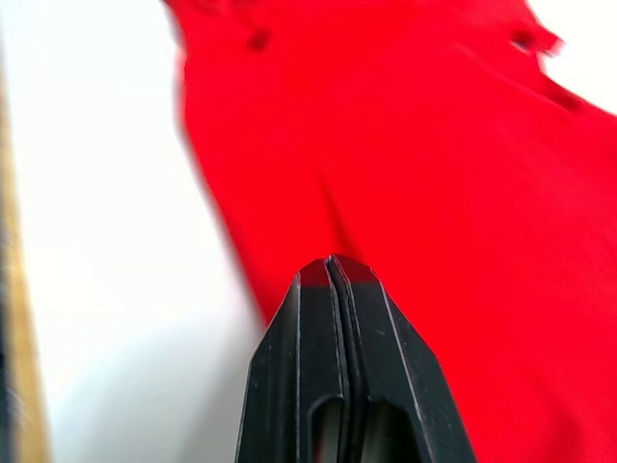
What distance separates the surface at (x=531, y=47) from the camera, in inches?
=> 9.8 inches
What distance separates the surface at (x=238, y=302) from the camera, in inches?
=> 4.7 inches
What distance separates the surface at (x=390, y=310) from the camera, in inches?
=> 2.7 inches
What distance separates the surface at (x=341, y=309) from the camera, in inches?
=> 2.7 inches
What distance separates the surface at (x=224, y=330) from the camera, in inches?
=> 4.5 inches
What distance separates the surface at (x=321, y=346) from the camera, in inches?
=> 2.4 inches
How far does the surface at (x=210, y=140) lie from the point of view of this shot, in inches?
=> 6.3 inches
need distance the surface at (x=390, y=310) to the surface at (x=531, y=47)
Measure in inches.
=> 10.3 inches
